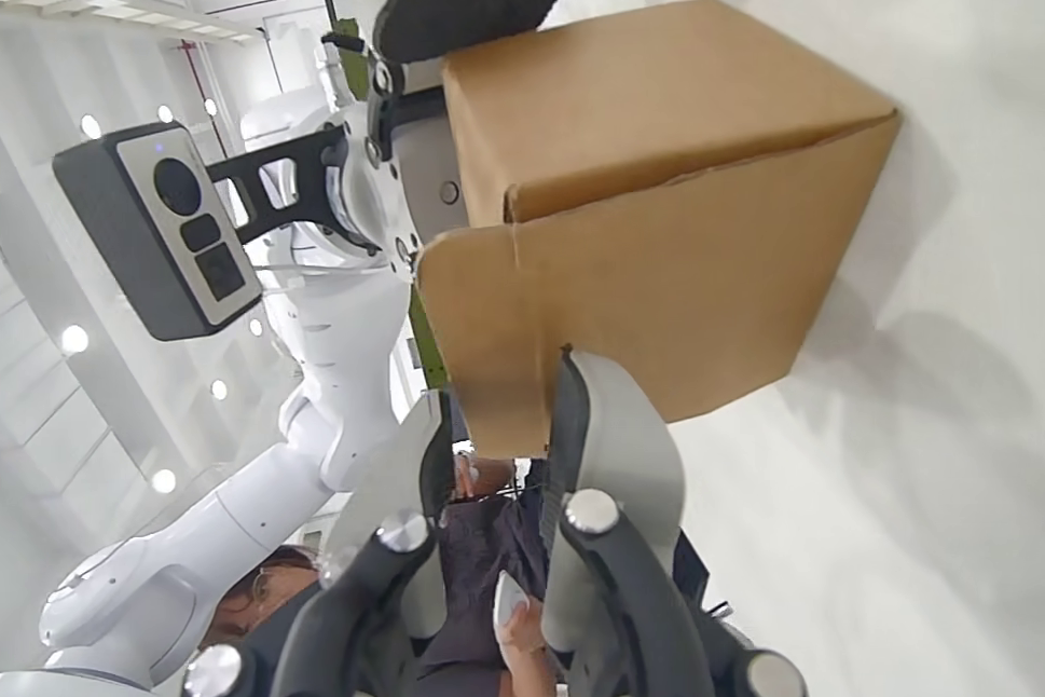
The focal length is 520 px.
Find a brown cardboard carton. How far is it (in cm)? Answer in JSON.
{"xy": [671, 177], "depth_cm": 9.9}
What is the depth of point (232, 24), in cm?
566.9
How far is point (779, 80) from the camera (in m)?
0.107
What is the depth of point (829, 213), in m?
0.109
